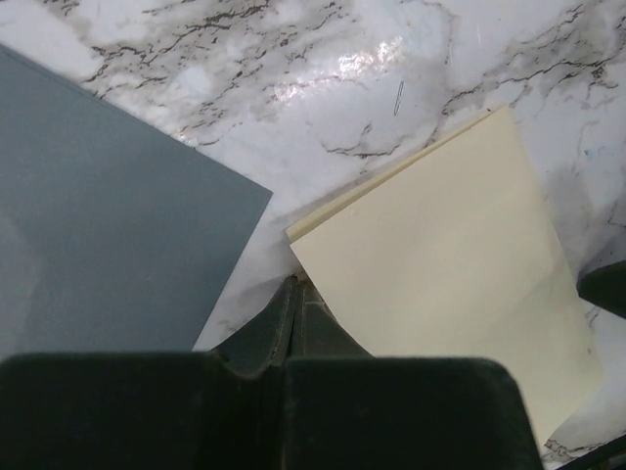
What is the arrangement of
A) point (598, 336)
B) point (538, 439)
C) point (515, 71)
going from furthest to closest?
point (598, 336) → point (515, 71) → point (538, 439)

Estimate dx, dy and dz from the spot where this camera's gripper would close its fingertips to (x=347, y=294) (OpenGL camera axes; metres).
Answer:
(0.019, -0.003, -0.004)

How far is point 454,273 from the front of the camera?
161 mm

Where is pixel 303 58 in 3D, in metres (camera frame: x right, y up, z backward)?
(-0.004, 0.065, -0.137)

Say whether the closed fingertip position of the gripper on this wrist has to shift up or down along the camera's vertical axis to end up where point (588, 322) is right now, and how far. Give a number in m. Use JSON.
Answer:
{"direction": "down", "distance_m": 0.022}

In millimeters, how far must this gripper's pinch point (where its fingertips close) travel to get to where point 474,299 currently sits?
77

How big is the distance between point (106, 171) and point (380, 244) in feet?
0.339

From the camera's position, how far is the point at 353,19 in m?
0.137

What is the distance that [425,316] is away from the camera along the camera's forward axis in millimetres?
162

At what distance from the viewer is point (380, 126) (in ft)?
0.482

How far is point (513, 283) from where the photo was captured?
0.168 meters

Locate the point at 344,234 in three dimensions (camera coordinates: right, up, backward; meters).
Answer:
(0.011, 0.002, -0.149)

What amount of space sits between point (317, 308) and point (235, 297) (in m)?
0.052

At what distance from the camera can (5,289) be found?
131mm

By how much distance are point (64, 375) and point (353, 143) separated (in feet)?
0.423

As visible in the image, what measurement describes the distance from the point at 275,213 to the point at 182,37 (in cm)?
6.8

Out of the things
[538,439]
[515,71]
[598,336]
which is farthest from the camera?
[598,336]

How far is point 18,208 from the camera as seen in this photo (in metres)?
0.127

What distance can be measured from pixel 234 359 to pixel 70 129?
0.103 meters

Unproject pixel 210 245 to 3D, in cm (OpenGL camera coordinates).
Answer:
(-3.9, -0.2, -14.3)

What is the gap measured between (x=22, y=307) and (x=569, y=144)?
0.739 ft

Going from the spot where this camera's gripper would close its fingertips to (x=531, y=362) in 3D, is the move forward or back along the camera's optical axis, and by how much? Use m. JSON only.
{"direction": "forward", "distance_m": 0.026}

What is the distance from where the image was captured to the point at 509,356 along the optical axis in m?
0.172

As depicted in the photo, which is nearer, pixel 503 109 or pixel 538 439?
pixel 538 439

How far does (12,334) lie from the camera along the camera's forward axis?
5.30 inches

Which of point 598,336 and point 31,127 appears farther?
point 598,336
